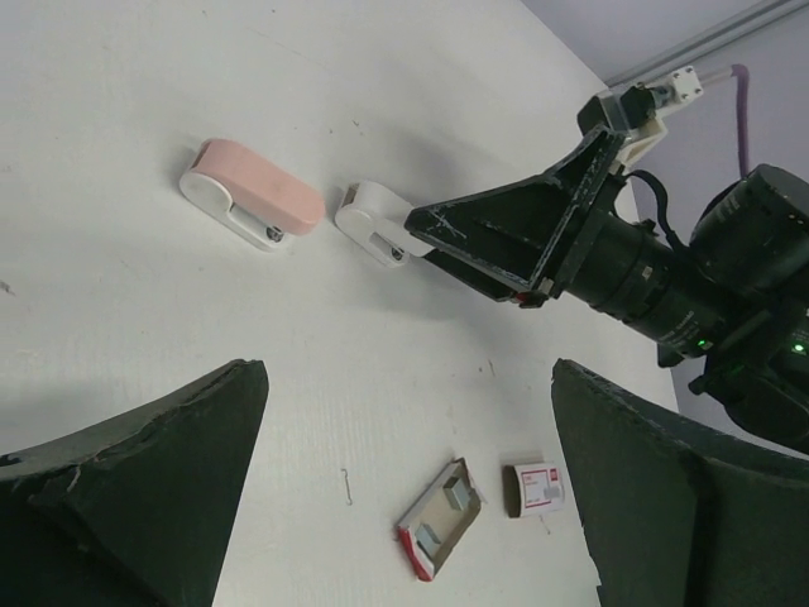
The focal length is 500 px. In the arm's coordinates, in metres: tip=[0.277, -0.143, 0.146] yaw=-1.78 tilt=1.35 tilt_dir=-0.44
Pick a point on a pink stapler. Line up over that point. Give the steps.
Pink stapler: at (266, 205)
Where the gripper would land: (209, 413)
Gap right in the image: about -0.004 m
Gap up in the image: about 0.096 m
Image right, in the arm's axes = (cos(yaw), sin(yaw)) = (cos(-1.78), sin(-1.78)) = (-0.208, -0.978)
Image up, in the arm's axes = (-sin(yaw), cos(yaw)) = (0.978, -0.208)
Move = gap right * image right + gap up * image up = -0.004 * (-0.208, -0.978) + 0.096 * (0.978, -0.208) = (0.095, -0.016) m
New position = tip + move = (0.277, -0.143) + (0.095, -0.016) = (0.372, -0.159) m
Length of the move = sqrt(0.095^2 + (-0.016)^2) = 0.096 m
Lined up before moving (within 0.02 m)? 0.096 >= 0.02, so no
